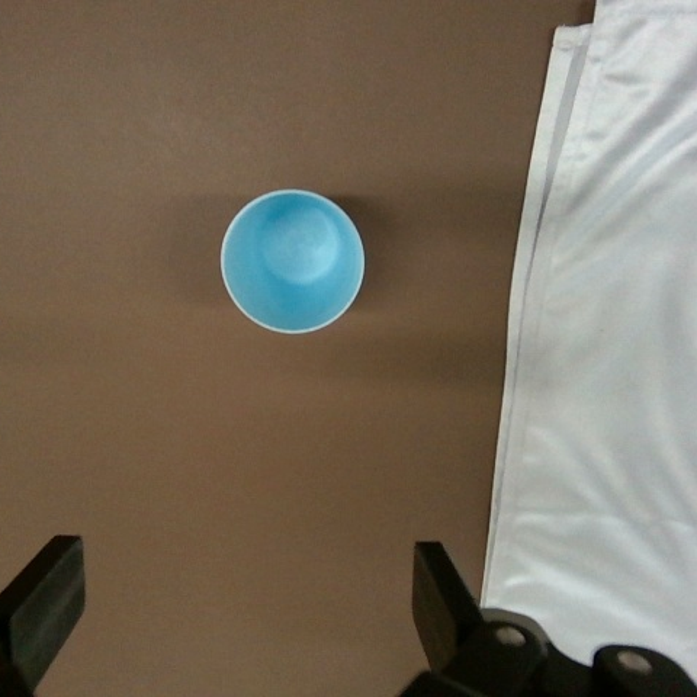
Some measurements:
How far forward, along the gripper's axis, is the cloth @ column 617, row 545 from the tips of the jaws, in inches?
10.0 inches

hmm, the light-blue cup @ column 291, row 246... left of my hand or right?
Right

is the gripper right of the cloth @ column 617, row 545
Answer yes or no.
No

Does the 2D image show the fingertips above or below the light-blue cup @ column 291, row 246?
Below

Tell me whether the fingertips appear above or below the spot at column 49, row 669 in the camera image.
Above

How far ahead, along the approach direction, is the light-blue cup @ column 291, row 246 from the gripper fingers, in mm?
224 millimetres

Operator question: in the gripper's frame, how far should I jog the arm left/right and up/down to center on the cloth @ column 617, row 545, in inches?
10.4 inches to the right; 4.2 inches down

